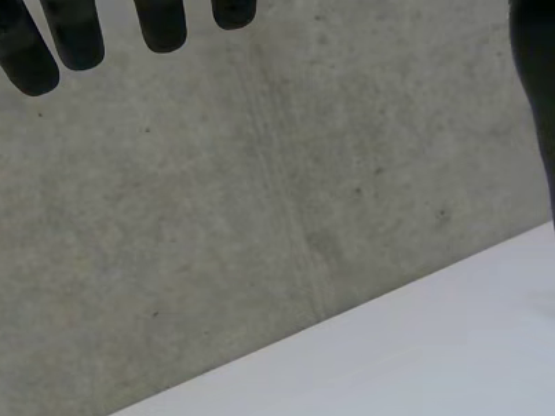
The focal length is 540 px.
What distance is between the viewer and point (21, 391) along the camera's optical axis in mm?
632

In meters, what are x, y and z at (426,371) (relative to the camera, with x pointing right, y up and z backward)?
(0.149, -0.165, -0.547)

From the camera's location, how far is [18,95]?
0.593m

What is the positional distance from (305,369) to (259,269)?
0.146m

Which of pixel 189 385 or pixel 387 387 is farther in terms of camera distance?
pixel 189 385

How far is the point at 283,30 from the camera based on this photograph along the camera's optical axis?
0.676 meters

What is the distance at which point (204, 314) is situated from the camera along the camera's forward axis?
690 millimetres

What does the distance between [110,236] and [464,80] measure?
517 mm

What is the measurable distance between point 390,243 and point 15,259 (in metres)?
0.484

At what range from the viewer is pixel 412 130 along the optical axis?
0.747 meters

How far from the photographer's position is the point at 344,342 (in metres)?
0.660

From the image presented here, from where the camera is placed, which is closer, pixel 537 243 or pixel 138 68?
pixel 138 68

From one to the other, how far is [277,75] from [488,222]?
0.379 m

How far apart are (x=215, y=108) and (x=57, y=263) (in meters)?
0.267

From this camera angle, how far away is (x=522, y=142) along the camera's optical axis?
803 millimetres

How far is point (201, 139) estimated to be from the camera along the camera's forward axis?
662 mm

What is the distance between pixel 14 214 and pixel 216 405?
32.1 cm

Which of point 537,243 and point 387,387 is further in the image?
point 537,243

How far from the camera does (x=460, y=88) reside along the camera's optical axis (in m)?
0.761

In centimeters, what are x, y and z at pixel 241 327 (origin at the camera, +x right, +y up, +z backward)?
(-4.8, -15.7, -70.8)

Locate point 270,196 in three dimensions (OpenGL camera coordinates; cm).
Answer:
(-1.0, 1.5, -69.7)
